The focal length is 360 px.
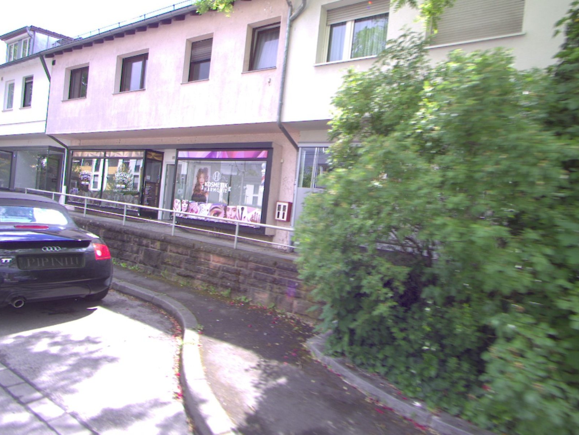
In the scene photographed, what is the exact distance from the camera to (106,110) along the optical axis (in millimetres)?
12815

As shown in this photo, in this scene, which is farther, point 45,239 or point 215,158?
point 215,158

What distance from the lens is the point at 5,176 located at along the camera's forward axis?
22.4m

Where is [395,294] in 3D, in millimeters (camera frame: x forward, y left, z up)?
(4317, -1302, -914)

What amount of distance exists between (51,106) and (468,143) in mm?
17250

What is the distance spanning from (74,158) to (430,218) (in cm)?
1634

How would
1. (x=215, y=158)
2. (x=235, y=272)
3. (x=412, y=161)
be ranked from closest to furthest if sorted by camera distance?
(x=412, y=161) → (x=235, y=272) → (x=215, y=158)

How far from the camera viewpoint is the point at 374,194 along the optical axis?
7.08 ft

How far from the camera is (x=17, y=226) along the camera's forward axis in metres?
4.53

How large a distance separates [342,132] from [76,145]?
15837mm

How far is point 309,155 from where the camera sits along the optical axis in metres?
9.26

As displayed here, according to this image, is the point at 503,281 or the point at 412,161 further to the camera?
the point at 412,161

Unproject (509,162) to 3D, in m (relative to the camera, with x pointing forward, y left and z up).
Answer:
(1.98, -1.23, 0.29)

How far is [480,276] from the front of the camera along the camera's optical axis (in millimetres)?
2421

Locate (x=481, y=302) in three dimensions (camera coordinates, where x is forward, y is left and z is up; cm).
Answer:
(244, -133, -57)

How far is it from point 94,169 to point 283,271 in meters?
14.7

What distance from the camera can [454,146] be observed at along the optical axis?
2244 millimetres

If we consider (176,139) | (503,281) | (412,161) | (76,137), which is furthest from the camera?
(76,137)

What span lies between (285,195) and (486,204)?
25.8ft

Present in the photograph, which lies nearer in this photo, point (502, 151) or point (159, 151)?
point (502, 151)

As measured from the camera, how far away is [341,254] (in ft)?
10.1

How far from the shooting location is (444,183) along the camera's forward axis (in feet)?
7.33

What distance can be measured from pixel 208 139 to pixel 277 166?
302 centimetres
